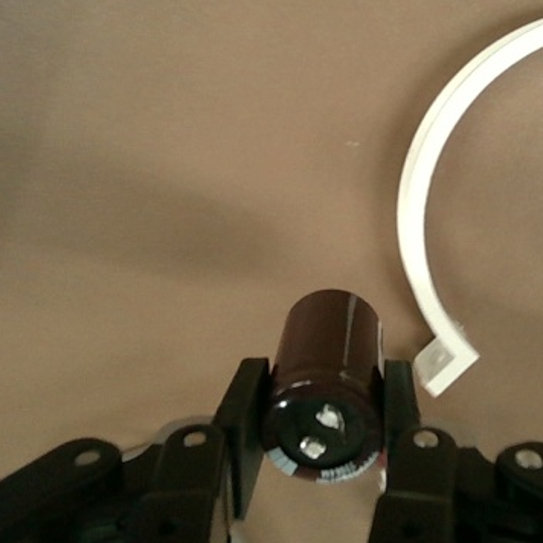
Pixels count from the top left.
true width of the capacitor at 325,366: 1.0 inches
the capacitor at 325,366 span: 2.1 inches
